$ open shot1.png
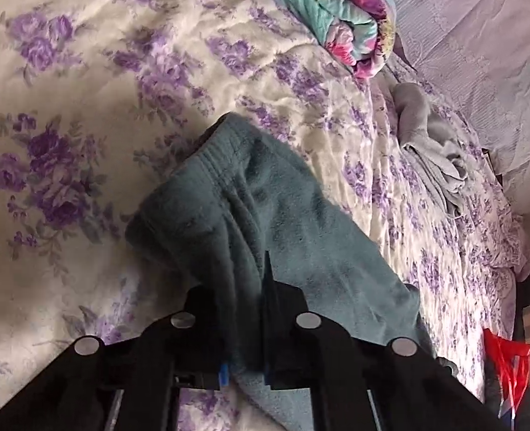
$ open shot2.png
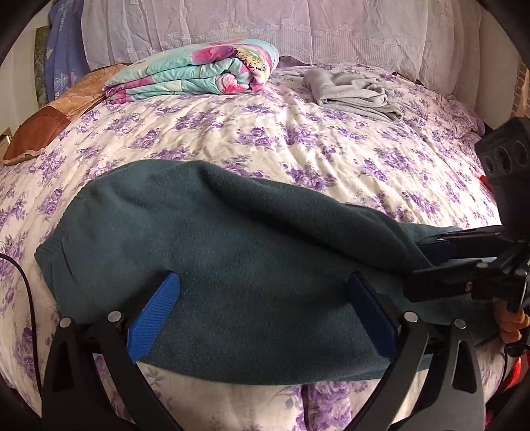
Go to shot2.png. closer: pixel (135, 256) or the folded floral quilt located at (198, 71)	pixel (135, 256)
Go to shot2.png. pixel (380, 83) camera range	40.9 centimetres
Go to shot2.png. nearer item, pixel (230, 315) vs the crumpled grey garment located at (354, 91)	pixel (230, 315)
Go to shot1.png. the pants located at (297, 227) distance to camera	16.4 centimetres
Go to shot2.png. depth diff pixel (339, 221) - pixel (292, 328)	2.4 centimetres
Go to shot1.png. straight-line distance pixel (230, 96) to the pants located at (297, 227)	10.7 centimetres
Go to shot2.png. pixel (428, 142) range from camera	36.5 centimetres
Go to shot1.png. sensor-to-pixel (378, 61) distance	38.9 centimetres
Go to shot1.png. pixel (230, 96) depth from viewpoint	20.5 centimetres
